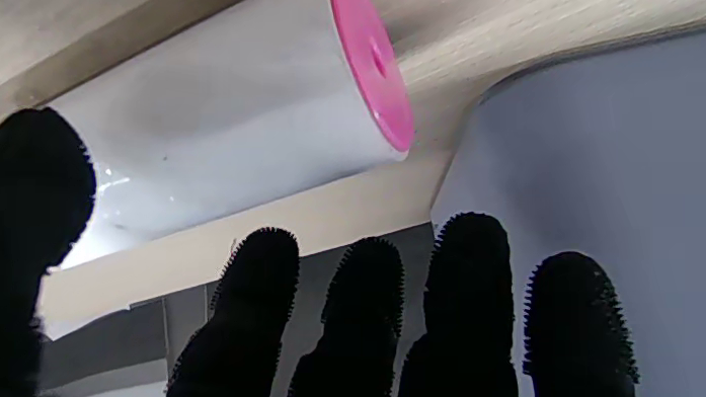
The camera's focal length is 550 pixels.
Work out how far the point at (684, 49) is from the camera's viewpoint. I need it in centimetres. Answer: 17.7 centimetres
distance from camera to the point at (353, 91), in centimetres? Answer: 9.9 centimetres
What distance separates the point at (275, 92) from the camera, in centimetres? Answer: 10.0 centimetres
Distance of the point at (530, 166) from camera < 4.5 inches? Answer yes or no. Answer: no
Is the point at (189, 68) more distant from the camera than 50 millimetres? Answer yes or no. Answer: yes
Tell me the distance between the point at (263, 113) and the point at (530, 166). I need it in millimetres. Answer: 102 millimetres
